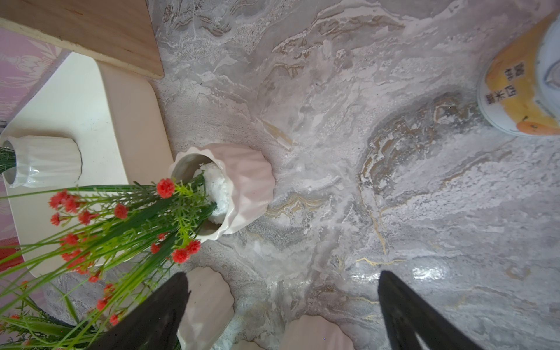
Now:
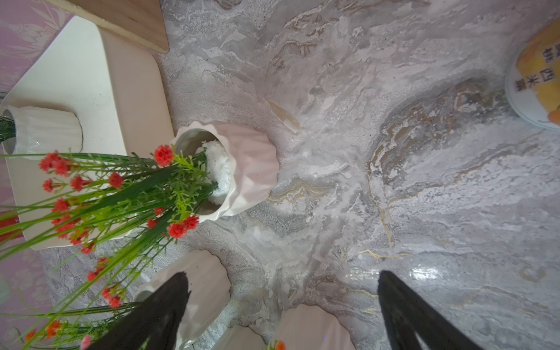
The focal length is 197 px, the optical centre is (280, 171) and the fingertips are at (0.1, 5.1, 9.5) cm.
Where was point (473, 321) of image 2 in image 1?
[468, 321]
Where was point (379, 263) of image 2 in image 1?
[376, 270]
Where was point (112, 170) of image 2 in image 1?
[116, 201]
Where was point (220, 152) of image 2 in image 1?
[217, 174]
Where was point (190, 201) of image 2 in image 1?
[191, 226]
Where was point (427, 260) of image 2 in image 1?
[420, 264]
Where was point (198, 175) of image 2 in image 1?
[198, 200]
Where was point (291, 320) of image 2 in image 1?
[294, 331]
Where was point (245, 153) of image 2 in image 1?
[241, 173]
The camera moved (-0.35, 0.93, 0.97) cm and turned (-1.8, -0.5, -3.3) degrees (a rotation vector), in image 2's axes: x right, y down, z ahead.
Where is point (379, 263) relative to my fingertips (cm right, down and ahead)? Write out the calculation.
In image 1: (376, 270)
Lens distortion: small
Without the rotation = (376, 270) rotated by (1.8, 0.5, 3.3) degrees = (371, 268)
Disparity in x = 371 - 379 = -8 px, too small to triangulate
Depth: about 19.8 cm
Right of the camera: about 10.0 cm
Down from the camera: about 8.7 cm
From the fingertips = (right, down, depth) - fingertips = (10.0, 8.7, 19.8) - (0.1, 5.1, 9.5) = (9.9, 3.6, 10.3) cm
Would the fingertips close on that exact spot? no
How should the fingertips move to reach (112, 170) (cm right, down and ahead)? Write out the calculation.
In image 1: (116, 201)
Lens distortion: small, but non-square pixels can throw off triangulation
Depth: about 12.6 cm
Right of the camera = (x - centre x) * depth / focal length = (112 - 280) * 12.6 / 197 = -10.7 cm
Down from the camera = (y - centre y) * depth / focal length = (170 - 171) * 12.6 / 197 = -0.1 cm
From the fingertips = (right, down, depth) - fingertips = (-10.7, -0.1, 12.6) - (0.1, 5.1, 9.5) = (-10.8, -5.2, 3.1) cm
Would the fingertips close on that exact spot? no
